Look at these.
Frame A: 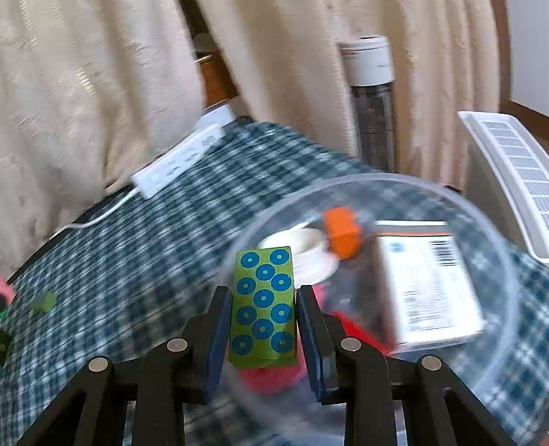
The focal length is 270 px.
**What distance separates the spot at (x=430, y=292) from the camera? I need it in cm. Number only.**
15.0

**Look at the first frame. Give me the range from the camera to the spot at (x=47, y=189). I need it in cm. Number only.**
37.6

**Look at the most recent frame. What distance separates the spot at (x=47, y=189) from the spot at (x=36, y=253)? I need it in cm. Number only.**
19.8

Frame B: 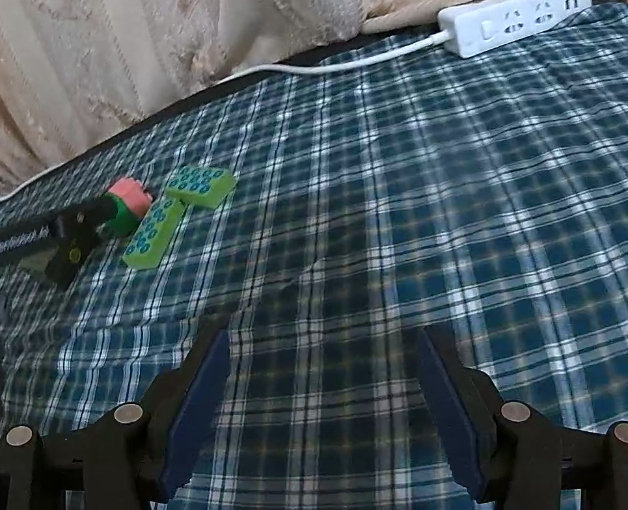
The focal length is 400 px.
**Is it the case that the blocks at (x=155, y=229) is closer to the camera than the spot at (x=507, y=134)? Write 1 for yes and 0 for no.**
0

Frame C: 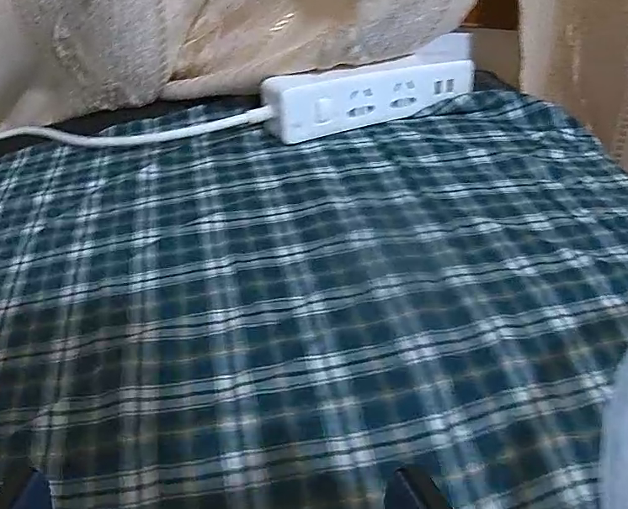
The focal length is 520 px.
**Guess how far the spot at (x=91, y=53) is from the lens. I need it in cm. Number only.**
35.9

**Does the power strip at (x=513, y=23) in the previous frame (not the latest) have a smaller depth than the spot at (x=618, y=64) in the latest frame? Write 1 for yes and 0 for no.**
1

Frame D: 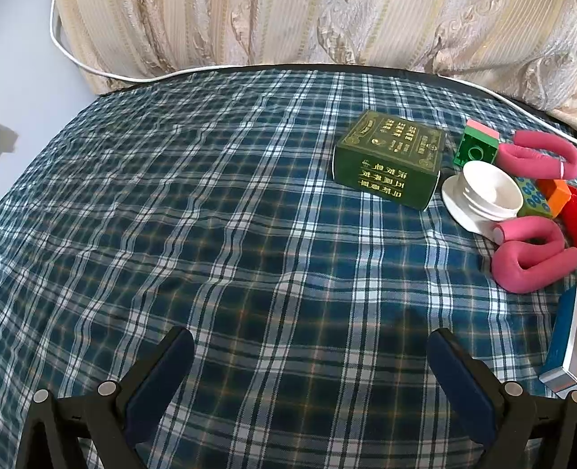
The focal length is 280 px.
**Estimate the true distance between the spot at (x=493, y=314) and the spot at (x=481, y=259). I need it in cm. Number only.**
3.5

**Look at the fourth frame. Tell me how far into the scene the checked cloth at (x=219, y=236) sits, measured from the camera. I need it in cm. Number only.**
16.0

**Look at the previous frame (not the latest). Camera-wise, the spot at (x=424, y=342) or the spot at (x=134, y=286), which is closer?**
spot at (x=424, y=342)

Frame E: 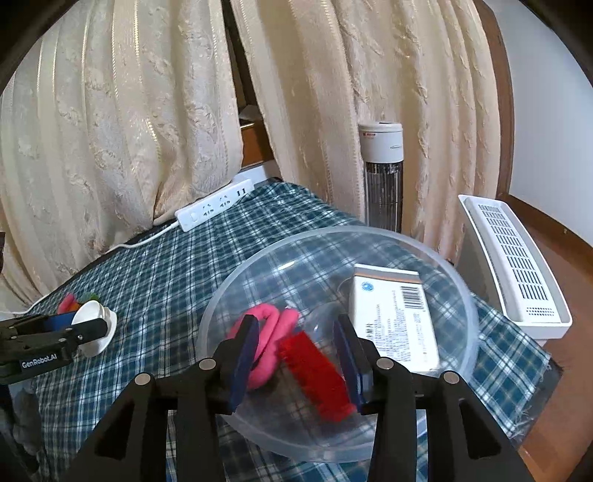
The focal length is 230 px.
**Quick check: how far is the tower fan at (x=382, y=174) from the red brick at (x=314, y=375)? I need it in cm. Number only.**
53.6

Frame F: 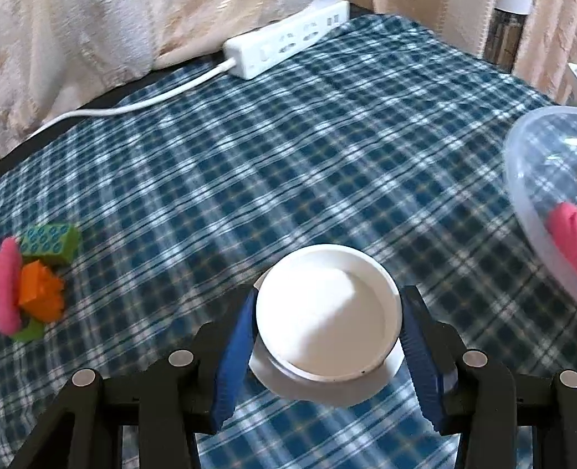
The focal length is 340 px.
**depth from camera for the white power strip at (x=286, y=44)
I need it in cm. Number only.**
35.1

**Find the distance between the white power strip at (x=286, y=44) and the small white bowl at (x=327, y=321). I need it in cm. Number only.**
34.4

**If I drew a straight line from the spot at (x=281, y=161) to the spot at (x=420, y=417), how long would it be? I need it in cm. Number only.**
20.3

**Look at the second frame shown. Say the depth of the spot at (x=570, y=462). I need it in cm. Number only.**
6.4

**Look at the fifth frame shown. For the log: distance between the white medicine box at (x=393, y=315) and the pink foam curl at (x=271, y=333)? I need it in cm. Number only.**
10.0

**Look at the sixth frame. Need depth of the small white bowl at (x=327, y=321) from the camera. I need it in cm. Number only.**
11.3

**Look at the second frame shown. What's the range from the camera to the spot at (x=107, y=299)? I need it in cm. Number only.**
28.0

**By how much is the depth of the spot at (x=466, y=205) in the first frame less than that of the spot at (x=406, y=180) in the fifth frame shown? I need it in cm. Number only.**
53.8

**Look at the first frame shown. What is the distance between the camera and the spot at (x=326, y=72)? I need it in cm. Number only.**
43.8

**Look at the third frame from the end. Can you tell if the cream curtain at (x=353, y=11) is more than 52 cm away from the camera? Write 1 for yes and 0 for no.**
0

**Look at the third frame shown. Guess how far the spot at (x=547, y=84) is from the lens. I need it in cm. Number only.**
49.7

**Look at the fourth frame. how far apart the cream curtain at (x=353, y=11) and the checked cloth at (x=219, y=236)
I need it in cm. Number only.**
36.6

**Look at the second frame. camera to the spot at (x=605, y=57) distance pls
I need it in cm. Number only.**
24.8

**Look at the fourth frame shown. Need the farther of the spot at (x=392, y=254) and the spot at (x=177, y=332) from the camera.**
spot at (x=392, y=254)

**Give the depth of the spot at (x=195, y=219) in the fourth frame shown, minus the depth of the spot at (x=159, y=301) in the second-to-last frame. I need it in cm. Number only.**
-9.6

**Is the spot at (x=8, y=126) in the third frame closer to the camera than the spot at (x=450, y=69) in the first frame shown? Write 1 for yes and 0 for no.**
1

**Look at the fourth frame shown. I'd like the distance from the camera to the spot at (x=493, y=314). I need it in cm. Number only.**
11.2

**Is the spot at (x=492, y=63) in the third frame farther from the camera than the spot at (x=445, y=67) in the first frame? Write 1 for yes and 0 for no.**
0

